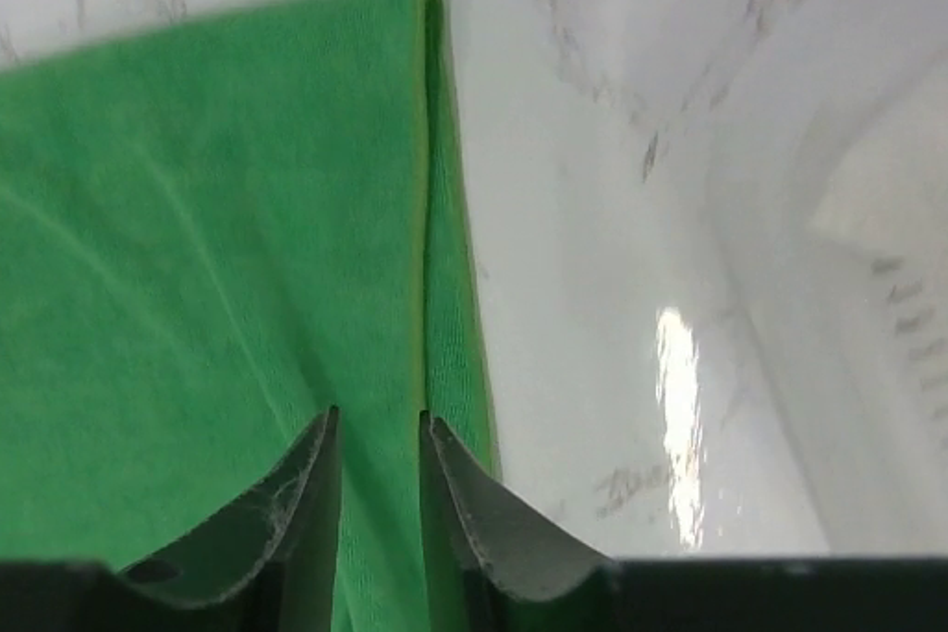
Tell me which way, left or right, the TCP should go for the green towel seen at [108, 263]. Left
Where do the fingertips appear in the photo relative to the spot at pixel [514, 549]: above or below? Above
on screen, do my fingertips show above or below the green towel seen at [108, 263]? Below
